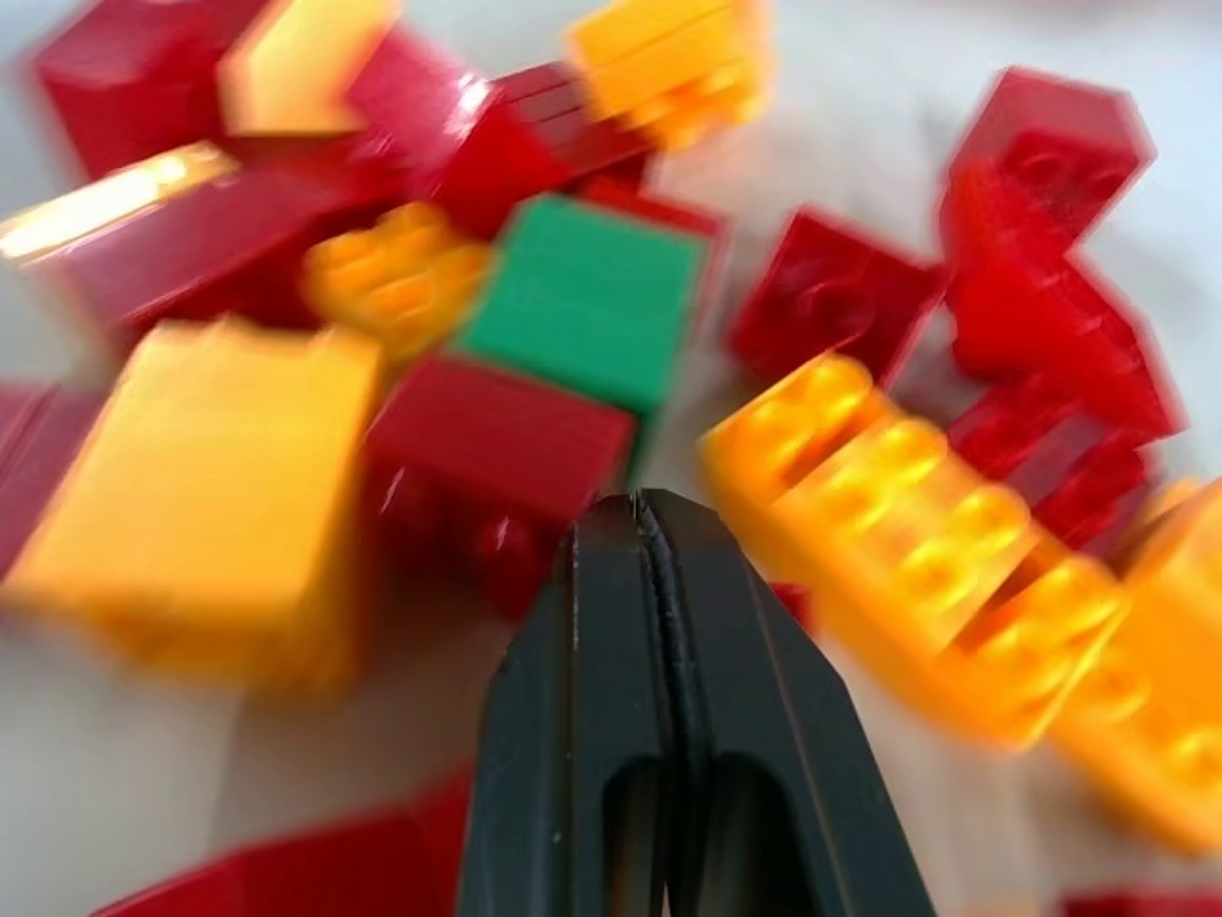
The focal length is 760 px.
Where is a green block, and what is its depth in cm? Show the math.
Pixel: (592, 287)
Edge pixels: (501, 260), (681, 339)
Size in the image = sqrt((681 - 501)^2 + (339 - 260)^2) = 197 px
Physical size ≈ 3.1 cm
Distance = focal length * physical size / size in the image = 760 * 3.1 / 197 = 12.0 cm
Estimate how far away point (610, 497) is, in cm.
9.9
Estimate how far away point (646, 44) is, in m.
0.153
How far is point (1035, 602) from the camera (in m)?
0.108
